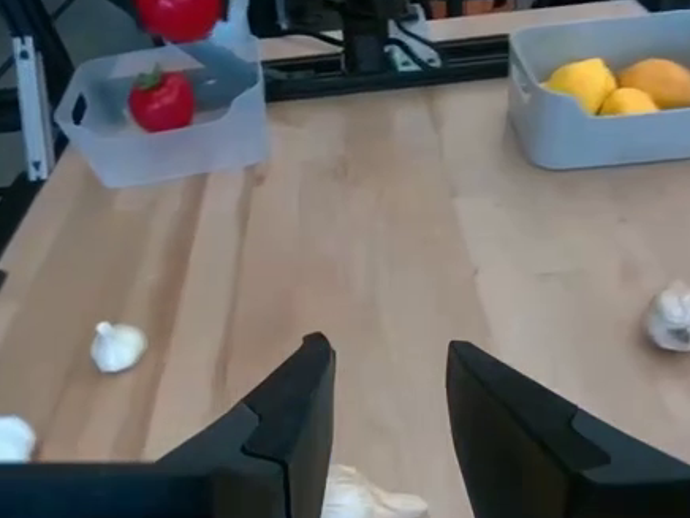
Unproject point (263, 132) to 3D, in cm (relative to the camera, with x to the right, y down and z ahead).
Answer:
(-8.2, -12.6, 51.7)

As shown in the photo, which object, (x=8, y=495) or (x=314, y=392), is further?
(x=314, y=392)

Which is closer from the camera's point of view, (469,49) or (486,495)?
(486,495)

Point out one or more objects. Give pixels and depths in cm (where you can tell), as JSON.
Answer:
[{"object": "clear tray", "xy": [163, 127]}, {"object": "garlic bulb", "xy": [369, 506], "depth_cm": 25.6}]

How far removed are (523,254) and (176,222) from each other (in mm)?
309

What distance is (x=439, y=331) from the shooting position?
0.366m

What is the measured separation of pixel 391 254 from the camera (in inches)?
16.71

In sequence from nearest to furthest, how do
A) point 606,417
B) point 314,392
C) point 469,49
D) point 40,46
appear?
point 314,392
point 606,417
point 40,46
point 469,49

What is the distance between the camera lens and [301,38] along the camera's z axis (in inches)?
28.53

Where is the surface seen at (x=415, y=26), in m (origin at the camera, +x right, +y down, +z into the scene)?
(0.091, -0.301, 0.670)

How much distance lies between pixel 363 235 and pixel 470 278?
100mm

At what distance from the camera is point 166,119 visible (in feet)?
1.770

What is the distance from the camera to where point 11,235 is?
19.34 inches

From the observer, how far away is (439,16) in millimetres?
1948

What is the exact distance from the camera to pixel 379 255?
0.424 m

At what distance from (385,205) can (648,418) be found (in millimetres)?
264

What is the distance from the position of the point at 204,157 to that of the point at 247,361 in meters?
0.243

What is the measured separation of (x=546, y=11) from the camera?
2.379 feet
